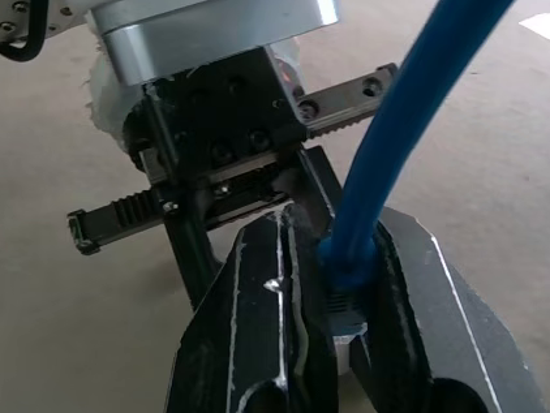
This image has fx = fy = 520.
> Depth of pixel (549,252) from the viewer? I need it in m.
Around 0.160 meters
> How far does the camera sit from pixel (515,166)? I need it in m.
Around 0.185 meters
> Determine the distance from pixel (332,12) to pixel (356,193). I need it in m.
Around 0.047 meters
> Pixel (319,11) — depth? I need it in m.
Around 0.097 meters
